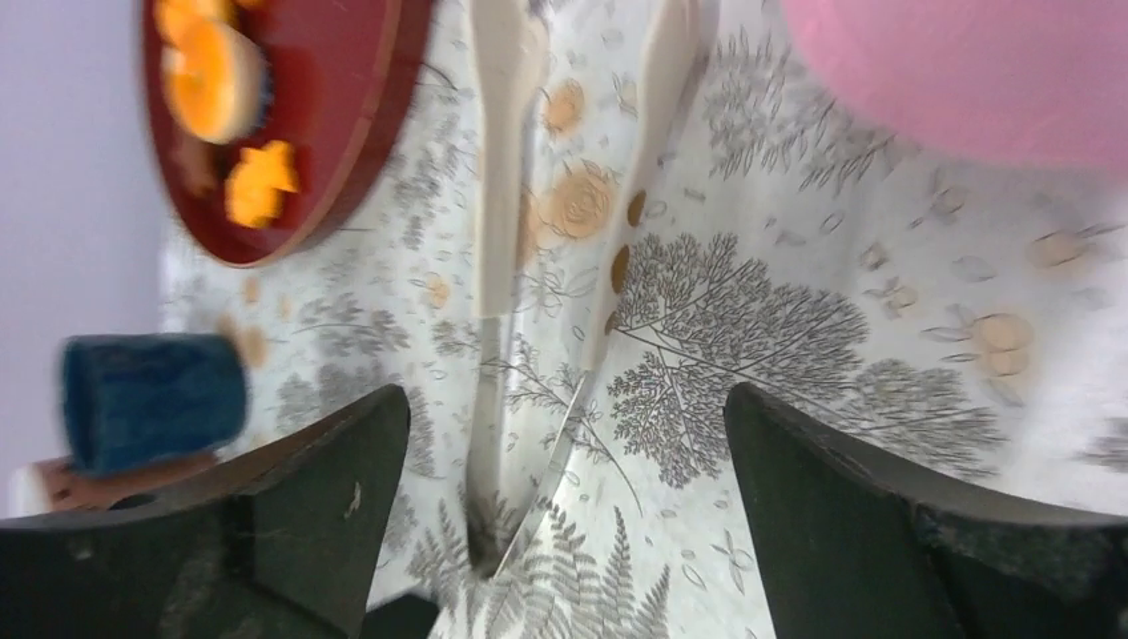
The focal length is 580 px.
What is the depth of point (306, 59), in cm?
32.8
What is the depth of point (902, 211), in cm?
16.2
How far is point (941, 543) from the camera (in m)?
0.063
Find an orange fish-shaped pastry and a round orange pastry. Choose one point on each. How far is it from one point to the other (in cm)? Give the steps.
Orange fish-shaped pastry: pixel (264, 179), depth ≈ 33.6 cm
Round orange pastry: pixel (217, 80), depth ≈ 32.7 cm
Difference in the image plane ≈ 5.9 cm
Depth difference = 33.6 - 32.7 = 0.9 cm
Total distance = sqrt(difference in the image plane^2 + depth difference^2) = sqrt(5.9^2 + 0.9^2) = 6.0 cm
